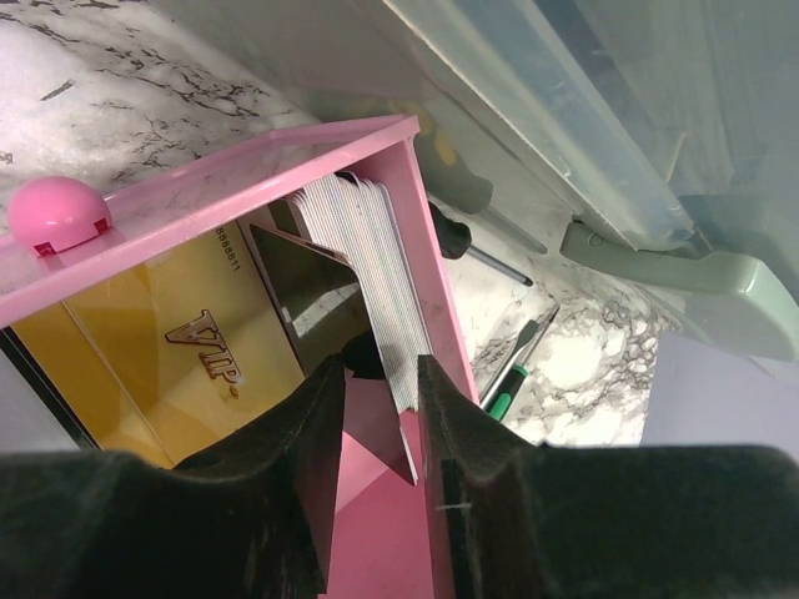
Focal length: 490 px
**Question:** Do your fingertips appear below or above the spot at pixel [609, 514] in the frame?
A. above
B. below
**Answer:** A. above

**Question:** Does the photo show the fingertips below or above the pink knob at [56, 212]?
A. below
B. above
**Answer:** A. below

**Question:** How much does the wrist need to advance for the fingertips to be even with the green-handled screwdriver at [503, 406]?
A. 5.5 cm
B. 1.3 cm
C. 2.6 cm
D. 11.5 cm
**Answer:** A. 5.5 cm

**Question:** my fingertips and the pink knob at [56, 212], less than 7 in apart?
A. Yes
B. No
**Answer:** A. Yes

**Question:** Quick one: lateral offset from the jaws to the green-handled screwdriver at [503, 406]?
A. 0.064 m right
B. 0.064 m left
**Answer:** A. 0.064 m right

